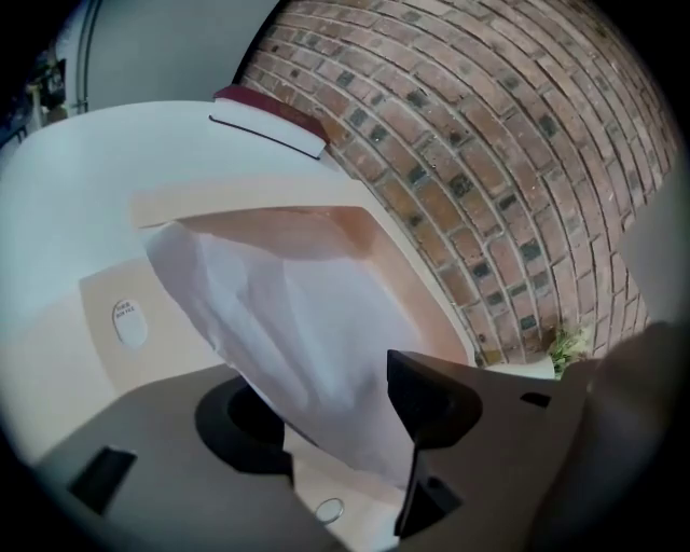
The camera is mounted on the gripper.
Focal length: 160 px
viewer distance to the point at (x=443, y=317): 21 centimetres
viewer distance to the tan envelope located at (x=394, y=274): 24 centimetres
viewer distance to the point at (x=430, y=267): 39 centimetres
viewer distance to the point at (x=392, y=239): 21 centimetres
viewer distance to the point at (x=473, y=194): 27 centimetres
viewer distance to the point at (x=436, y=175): 29 centimetres
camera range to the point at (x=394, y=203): 37 centimetres
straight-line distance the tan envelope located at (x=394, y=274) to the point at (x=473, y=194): 26 centimetres
